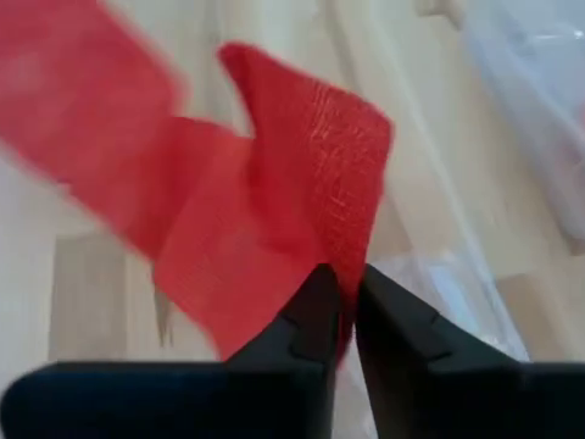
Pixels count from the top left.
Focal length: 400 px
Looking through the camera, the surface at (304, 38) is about 13.4in away.
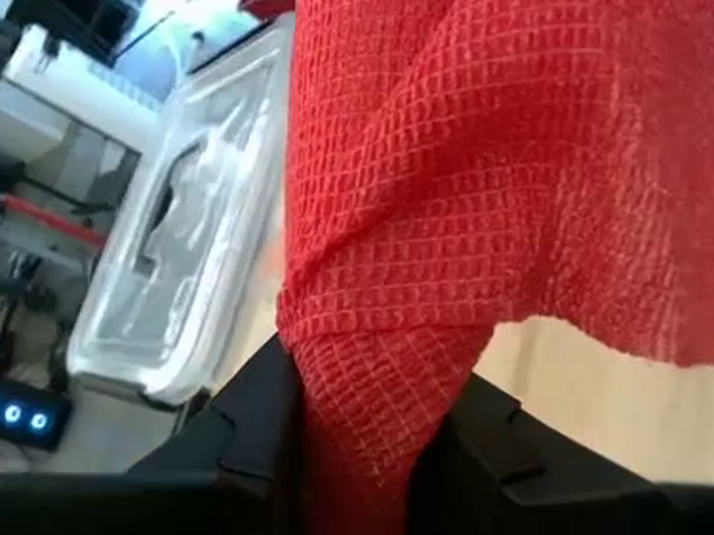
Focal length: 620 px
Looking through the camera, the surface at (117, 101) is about 62.1in away.
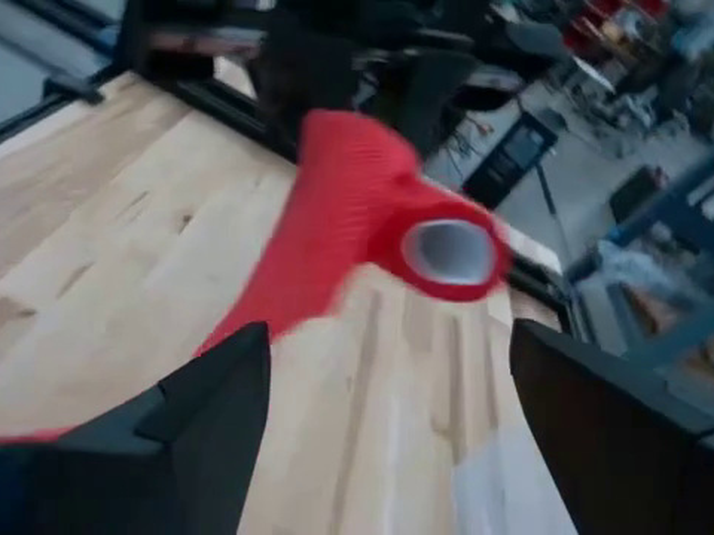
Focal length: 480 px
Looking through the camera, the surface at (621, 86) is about 189.4in away.
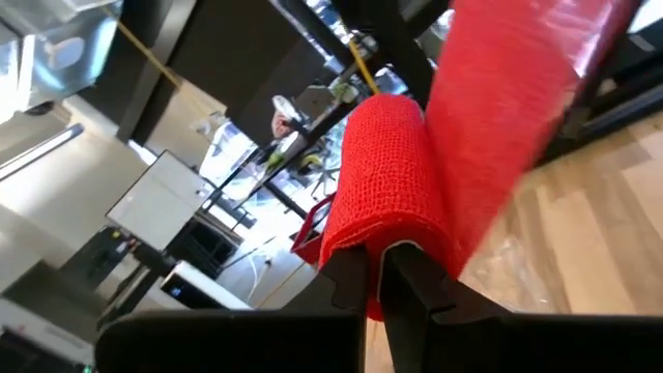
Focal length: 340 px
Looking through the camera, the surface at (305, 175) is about 142.4in away.
